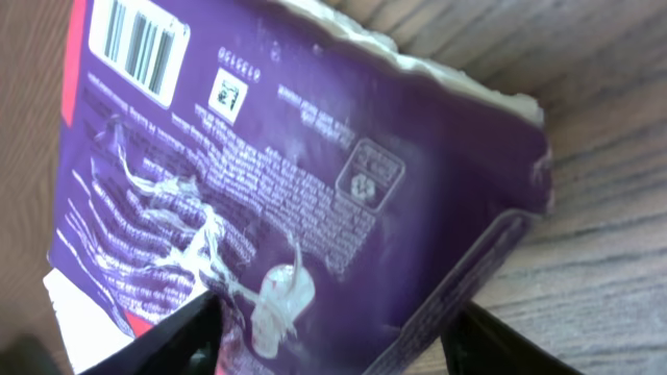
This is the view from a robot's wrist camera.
### Lining up with the purple packet — what's the left/right and up/down move for the gripper?
Left 0.8 cm, up 3.8 cm

### I need the approach-axis distance from the fingertips to the purple packet.
0.7 cm

